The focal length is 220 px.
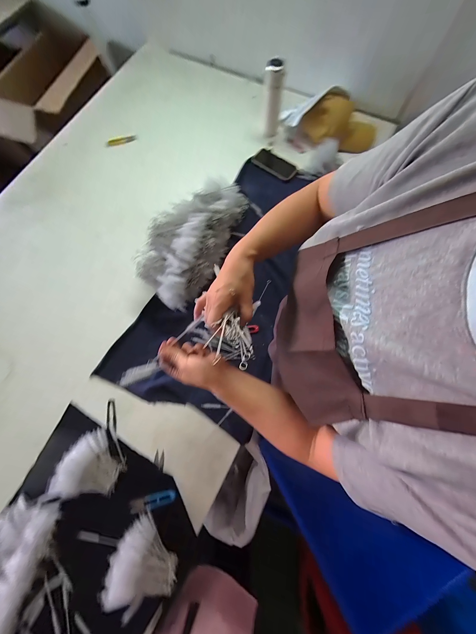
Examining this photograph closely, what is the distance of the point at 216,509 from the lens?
2.467 ft

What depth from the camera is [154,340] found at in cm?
70.4

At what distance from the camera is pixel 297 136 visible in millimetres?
830

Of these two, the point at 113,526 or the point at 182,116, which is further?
the point at 182,116

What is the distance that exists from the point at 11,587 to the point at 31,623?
0.09 m

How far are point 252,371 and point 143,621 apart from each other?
67.2cm

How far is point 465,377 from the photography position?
0.497ft

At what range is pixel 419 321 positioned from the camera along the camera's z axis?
174mm

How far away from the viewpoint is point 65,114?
101.1 centimetres

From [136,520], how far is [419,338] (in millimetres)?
727

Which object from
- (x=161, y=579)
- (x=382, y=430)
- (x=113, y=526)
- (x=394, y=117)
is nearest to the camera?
(x=382, y=430)

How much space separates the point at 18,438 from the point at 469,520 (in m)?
0.92

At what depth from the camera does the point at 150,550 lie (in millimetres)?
525

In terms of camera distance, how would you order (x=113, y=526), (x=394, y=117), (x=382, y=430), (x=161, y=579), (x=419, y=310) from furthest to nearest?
(x=394, y=117) → (x=113, y=526) → (x=161, y=579) → (x=382, y=430) → (x=419, y=310)

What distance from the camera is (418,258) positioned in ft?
0.59

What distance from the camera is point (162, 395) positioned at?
0.64 m

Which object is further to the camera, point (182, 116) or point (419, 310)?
point (182, 116)

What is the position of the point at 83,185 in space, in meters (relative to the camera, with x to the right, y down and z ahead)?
(-0.630, -0.535, 0.904)

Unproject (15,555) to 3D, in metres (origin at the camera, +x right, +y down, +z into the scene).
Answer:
(-0.508, 0.545, 0.507)

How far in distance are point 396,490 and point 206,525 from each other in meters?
0.75

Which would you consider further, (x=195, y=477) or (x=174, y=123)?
(x=174, y=123)

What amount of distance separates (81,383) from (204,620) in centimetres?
65.0

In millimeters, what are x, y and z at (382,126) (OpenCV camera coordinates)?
(516, -682, 796)
